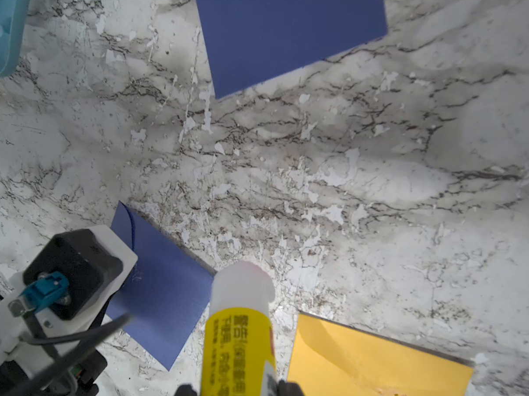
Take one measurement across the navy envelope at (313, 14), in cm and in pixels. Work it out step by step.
Physical size ≈ 11.1 cm
Opposite edges: (204, 37), (383, 0)
Size in the image = √((383 − 204)² + (37 − 0)²) = 183 px
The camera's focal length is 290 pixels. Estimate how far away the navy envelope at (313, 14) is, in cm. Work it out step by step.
Depth = focal length × physical size ÷ size in the image = 290 × 11.1 ÷ 183 = 17.6 cm
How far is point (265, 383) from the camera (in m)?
0.077
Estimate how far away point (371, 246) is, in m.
0.193
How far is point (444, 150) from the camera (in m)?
0.169
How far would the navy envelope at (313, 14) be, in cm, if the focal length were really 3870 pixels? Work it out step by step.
Depth = focal length × physical size ÷ size in the image = 3870 × 11.1 ÷ 183 = 234.7 cm
